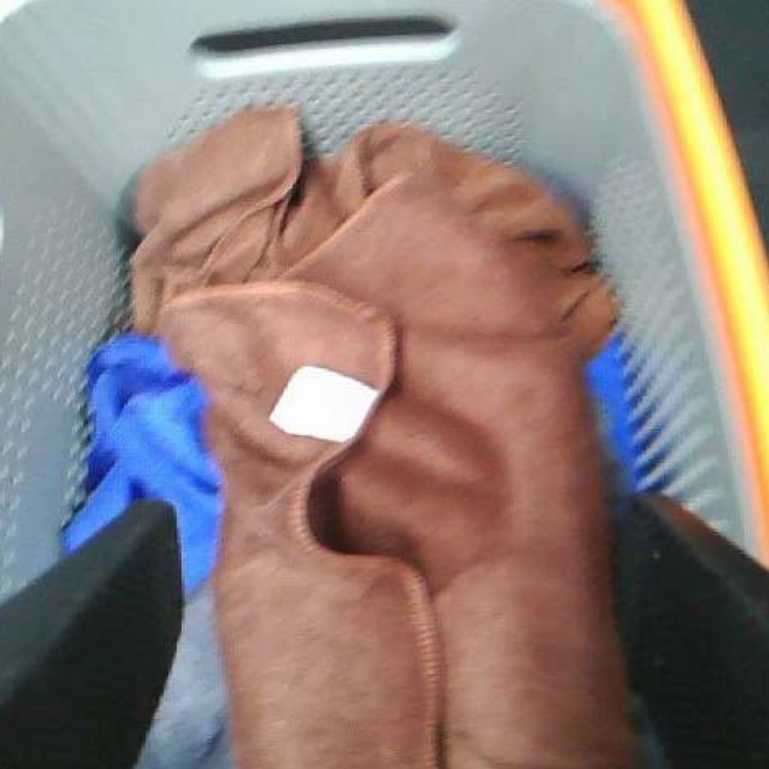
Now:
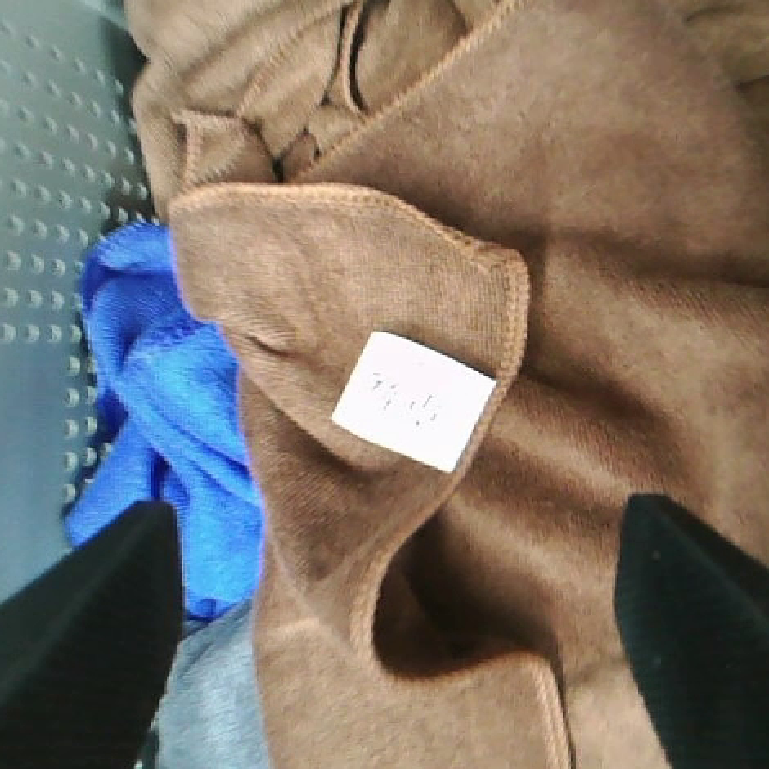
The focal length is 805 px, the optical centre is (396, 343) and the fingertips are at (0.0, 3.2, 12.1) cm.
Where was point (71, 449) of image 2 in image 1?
[66, 488]
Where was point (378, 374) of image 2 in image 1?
[301, 389]
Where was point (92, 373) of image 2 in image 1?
[86, 435]
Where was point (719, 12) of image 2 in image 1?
[488, 209]
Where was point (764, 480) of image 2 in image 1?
[537, 448]
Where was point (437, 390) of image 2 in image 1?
[339, 396]
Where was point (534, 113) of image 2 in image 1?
[391, 259]
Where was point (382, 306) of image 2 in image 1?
[302, 356]
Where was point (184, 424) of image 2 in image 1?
[163, 449]
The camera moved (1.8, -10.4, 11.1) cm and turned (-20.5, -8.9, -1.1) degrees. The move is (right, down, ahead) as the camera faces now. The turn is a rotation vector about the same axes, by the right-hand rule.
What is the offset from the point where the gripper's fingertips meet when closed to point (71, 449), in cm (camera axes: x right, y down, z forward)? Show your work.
Match in image 1: (66, 488)
Lens distortion: small
Corrected for the turn = (66, 488) rotated by (20.5, 8.9, 1.1) degrees = (205, 191)
Parallax in y = 191 − 449 = -258 px
Pixels from centre = 191 − 343 = -152 px
Depth = (focal length × move down − pixels from centre × move ahead) ÷ parallax = (805 × (-10.4) − (-152) × 11.1) ÷ (-258) = (-8372 − (-1687.2)) ÷ (-258) = -6684.8 ÷ (-258) = 25.9 cm
Right of the camera = (x − centre x) × depth ÷ focal length = (71 − 396) × 25.9 ÷ 805 = -10.5 cm
Down from the camera = (y − centre y) × depth ÷ focal length = (449 − 343) × 25.9 ÷ 805 = 3.4 cm
From the fingertips = (right, down, depth) − fingertips = (-10.5, 3.4, 25.9) − (0.0, 3.2, 12.1) = (-10.5, 0.2, 13.8) cm
Would closing now pinch that exact spot? no
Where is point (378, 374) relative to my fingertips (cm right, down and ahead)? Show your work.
Match in image 1: (301, 389)
Lens distortion: small
Corrected for the turn = (301, 389) rotated by (20.5, 8.9, 1.1) degrees = (428, 93)
Parallax in y = 93 − 374 = -281 px
Pixels from centre = 93 − 343 = -250 px
Depth = (focal length × move down − pixels from centre × move ahead) ÷ parallax = (805 × (-10.4) − (-250) × 11.1) ÷ (-281) = (-8372 − (-2775)) ÷ (-281) = -5597 ÷ (-281) = 19.9 cm
Right of the camera = (x − centre x) × depth ÷ focal length = (378 − 396) × 19.9 ÷ 805 = -0.4 cm
Down from the camera = (y − centre y) × depth ÷ focal length = (374 − 343) × 19.9 ÷ 805 = 0.8 cm
From the fingertips = (right, down, depth) − fingertips = (-0.4, 0.8, 19.9) − (0.0, 3.2, 12.1) = (-0.4, -2.4, 7.8) cm
Would closing now pinch that exact spot? no
